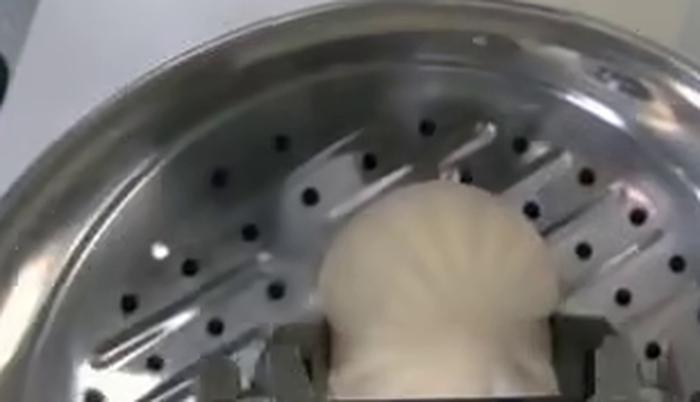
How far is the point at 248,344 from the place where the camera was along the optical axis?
10.84 inches

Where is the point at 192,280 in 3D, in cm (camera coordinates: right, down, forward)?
(-5.6, 2.8, 27.6)

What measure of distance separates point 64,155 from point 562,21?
139 mm

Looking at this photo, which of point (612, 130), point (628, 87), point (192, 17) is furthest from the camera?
point (192, 17)

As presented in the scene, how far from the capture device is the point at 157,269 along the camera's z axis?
27.6 cm

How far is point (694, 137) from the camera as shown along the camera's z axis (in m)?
0.215

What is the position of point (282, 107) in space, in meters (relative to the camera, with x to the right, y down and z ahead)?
(-0.023, -0.034, 0.271)

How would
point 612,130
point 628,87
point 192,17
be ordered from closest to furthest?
point 628,87 → point 612,130 → point 192,17

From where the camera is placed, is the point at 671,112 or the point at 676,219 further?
the point at 676,219

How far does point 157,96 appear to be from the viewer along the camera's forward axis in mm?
206

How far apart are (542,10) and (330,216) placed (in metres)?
0.112

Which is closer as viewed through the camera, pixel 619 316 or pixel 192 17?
pixel 619 316

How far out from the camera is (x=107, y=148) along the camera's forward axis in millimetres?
214

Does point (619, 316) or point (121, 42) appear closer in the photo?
point (619, 316)

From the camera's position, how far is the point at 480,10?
8.05 inches

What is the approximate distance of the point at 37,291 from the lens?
24.7 cm

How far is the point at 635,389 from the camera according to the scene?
163 mm

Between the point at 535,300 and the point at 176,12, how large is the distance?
0.932 feet

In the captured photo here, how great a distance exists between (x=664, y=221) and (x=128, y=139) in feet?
0.626

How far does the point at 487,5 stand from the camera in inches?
8.03

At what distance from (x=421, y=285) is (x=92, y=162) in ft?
0.328

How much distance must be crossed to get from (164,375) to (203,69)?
124 millimetres

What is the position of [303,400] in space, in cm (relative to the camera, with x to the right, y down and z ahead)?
(-1.0, 4.3, 16.3)
